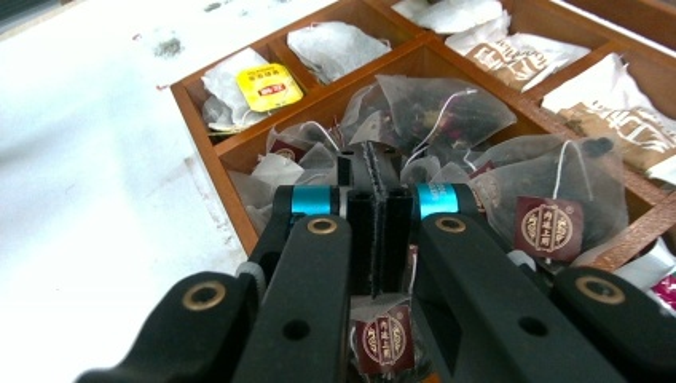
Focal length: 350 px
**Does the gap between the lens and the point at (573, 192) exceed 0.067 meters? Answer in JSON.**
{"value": true}

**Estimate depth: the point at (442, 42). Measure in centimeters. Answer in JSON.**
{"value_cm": 17.5}

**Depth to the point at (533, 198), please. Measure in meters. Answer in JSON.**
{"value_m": 0.118}

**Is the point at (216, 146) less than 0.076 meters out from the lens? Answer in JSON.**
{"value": false}

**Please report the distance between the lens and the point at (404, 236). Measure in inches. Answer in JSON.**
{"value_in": 3.7}

